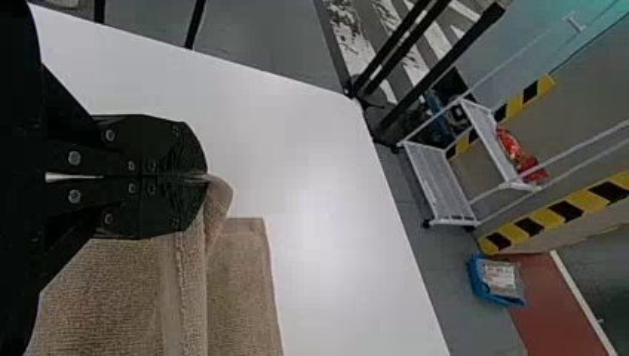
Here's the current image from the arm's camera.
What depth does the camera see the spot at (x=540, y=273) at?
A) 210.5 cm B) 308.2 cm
A
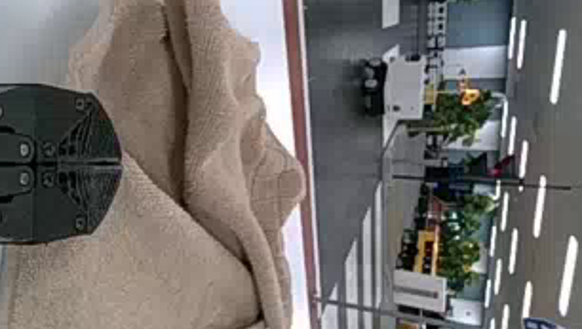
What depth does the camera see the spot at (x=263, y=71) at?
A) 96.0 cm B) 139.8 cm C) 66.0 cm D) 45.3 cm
D
